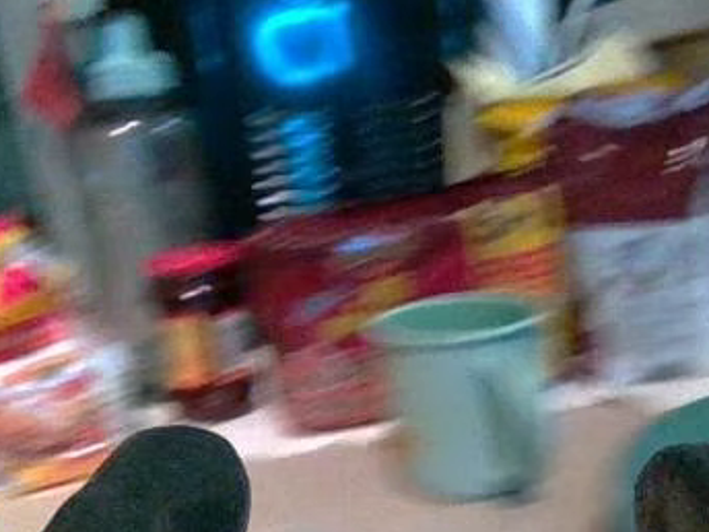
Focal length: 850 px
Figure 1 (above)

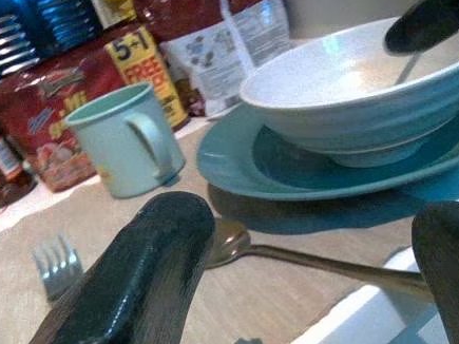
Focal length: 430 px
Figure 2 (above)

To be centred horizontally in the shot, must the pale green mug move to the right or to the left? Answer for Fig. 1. left
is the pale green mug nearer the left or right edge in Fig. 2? left
